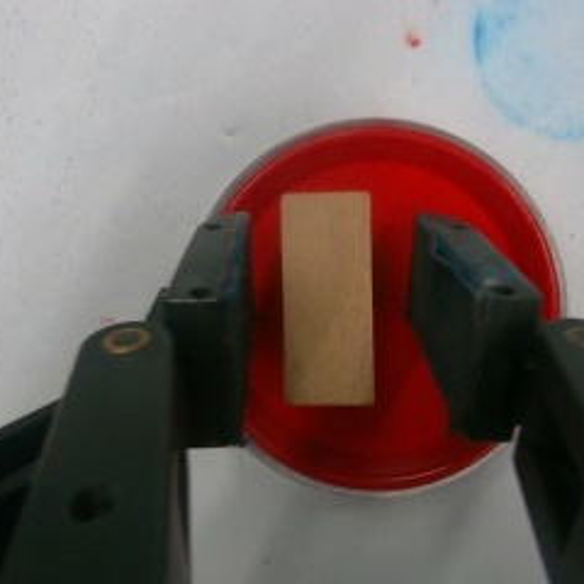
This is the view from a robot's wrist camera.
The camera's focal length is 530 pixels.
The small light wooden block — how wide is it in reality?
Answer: 13 mm
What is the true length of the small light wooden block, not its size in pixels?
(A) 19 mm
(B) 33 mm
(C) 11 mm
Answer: B
